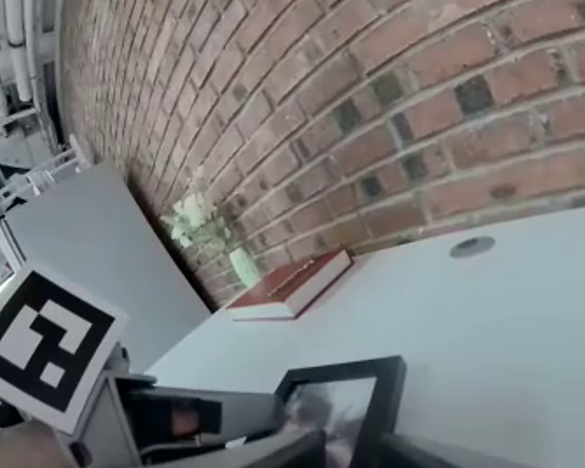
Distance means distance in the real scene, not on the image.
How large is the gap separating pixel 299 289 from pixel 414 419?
0.282 meters

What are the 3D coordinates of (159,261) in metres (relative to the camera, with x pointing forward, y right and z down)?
(1.079, -0.547, 0.091)

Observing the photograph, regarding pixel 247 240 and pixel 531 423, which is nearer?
pixel 531 423

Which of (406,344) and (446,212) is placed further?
(446,212)

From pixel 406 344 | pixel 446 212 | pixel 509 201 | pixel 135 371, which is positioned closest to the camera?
pixel 406 344

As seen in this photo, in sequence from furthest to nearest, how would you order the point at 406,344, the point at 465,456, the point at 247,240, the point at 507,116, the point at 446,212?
the point at 247,240, the point at 446,212, the point at 507,116, the point at 406,344, the point at 465,456

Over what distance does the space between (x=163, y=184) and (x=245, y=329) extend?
0.735 meters

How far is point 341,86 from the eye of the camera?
15.42 inches

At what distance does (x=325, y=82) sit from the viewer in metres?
0.406

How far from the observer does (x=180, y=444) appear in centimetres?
11.5

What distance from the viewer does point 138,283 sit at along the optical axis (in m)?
1.007

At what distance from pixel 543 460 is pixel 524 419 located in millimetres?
24

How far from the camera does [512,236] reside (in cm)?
24.4

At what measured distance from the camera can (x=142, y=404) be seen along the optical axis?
0.115 meters

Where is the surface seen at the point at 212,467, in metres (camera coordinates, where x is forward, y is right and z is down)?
(0.060, -0.028, 0.066)

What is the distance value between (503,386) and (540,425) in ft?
0.109

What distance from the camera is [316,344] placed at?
0.272m

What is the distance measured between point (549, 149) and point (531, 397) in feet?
0.967

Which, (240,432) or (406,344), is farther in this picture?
(406,344)

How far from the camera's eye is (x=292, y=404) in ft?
0.598

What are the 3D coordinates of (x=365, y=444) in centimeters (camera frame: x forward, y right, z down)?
(11.3, 3.7, 11.7)

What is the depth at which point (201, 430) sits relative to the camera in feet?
0.406

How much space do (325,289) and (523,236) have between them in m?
0.294
